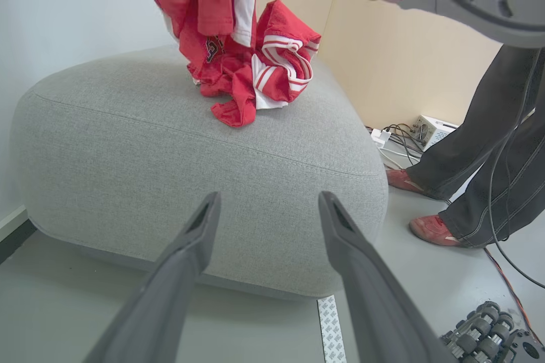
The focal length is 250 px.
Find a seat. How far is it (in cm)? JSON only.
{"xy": [171, 141], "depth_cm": 30.4}
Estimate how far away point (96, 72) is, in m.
0.348
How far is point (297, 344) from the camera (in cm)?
41.8
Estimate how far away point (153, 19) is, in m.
0.704
